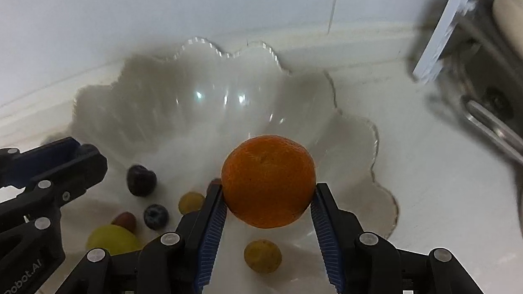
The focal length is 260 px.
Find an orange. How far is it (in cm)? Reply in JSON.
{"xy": [268, 175], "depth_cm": 10.5}
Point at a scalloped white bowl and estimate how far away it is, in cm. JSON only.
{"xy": [175, 115], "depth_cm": 24.4}
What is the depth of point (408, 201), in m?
0.218
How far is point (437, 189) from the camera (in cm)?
22.3
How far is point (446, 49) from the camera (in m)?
0.256
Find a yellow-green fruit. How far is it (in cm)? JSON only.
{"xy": [263, 256], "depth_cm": 16.7}
